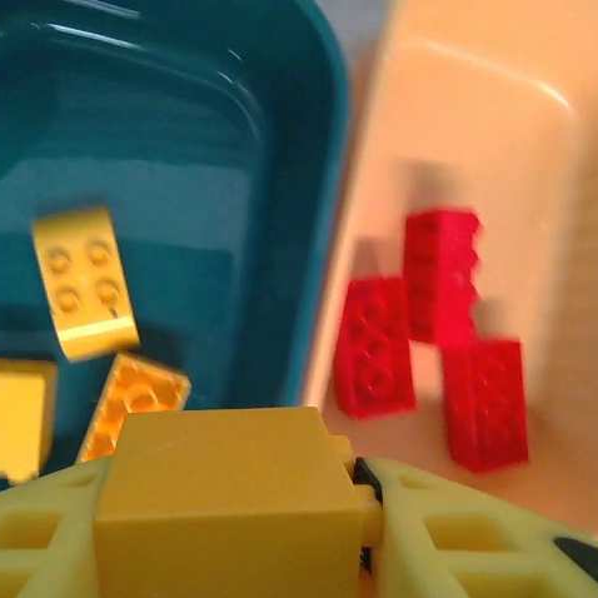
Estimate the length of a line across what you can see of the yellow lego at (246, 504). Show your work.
True size: about 3.5 cm
Edge pixels: (98, 504), (360, 504)
Size in pixels = 360 - 98 = 262 px
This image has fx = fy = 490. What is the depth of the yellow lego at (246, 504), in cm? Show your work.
Depth = focal length * true size / size in pixels = 490 * 3.5 / 262 = 6.5 cm
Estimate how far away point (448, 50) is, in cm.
24.5
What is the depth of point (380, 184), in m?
0.24
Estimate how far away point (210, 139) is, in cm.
22.7
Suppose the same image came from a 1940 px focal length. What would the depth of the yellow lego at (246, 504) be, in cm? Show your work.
Depth = focal length * true size / size in pixels = 1940 * 3.5 / 262 = 25.9 cm
